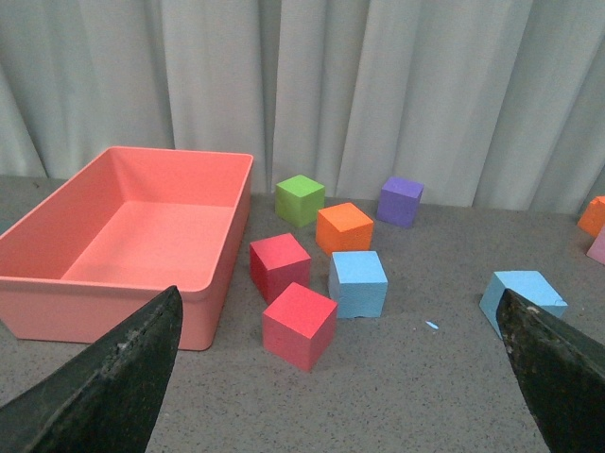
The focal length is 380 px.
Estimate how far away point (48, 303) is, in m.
0.374
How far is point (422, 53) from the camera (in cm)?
59.1
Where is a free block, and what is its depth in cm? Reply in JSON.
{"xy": [299, 321], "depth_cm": 38.9}
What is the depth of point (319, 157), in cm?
70.3
